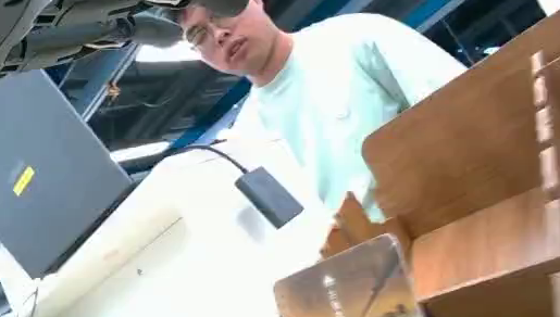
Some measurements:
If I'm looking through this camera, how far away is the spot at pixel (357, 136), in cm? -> about 83.7 cm
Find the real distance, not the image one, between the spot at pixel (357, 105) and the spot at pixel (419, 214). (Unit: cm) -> about 60.8 cm
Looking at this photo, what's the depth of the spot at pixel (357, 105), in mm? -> about 837 mm
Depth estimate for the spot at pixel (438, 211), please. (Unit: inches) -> about 9.4 in
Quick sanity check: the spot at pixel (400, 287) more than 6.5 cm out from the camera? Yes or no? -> yes
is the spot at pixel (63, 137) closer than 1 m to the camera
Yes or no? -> yes
